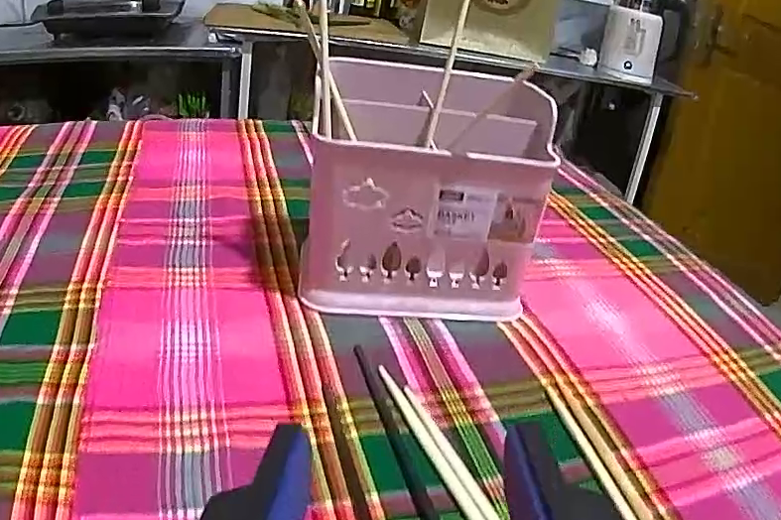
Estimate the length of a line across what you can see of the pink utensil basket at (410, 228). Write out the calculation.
Actual span ~ 13.8 cm
Opposite edges: (312, 183), (544, 205)
Span in pixels = sqrt((544 - 312)**2 + (205 - 183)**2) = 233 px
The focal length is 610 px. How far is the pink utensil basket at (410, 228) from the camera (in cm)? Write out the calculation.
Distance from the camera = focal length * actual span / span in pixels = 610 * 13.8 / 233 = 36.1 cm
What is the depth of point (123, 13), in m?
1.082
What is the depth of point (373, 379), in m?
0.322
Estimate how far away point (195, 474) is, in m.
0.251
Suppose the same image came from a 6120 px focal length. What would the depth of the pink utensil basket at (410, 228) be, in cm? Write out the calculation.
Distance from the camera = focal length * actual span / span in pixels = 6120 * 13.8 / 233 = 362.5 cm
